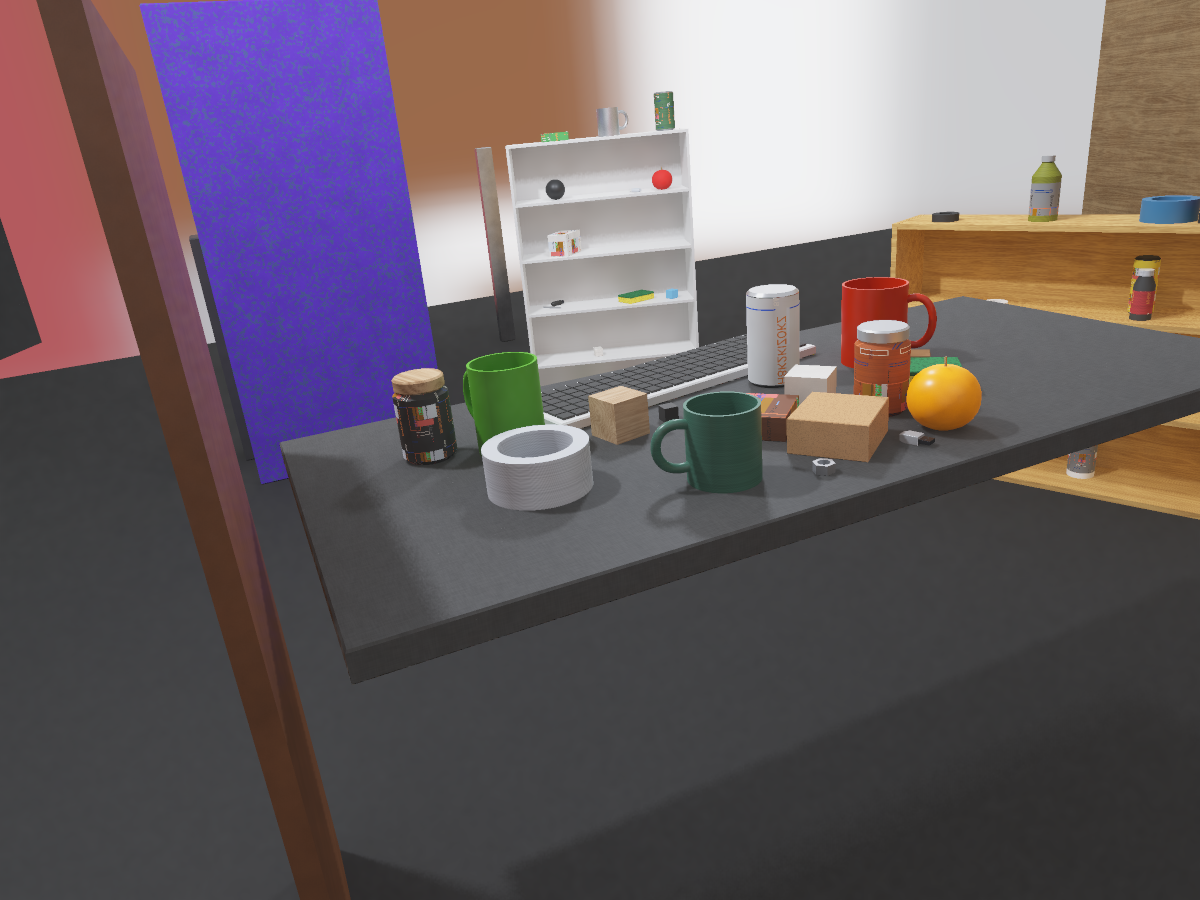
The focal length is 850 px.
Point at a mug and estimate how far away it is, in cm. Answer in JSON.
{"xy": [503, 393], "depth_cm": 90.7}
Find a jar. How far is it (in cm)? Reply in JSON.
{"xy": [424, 416], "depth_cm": 91.8}
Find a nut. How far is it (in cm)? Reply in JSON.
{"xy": [823, 467], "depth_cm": 81.9}
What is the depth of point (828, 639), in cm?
168.4
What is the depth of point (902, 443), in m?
0.881
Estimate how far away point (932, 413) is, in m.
0.877
